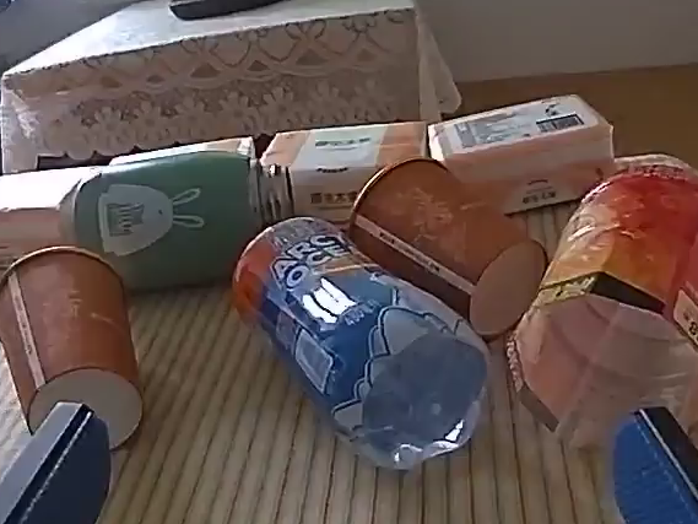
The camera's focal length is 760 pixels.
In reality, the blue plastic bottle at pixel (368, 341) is 59 mm wide.
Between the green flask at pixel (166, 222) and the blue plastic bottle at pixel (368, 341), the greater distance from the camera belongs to the green flask.
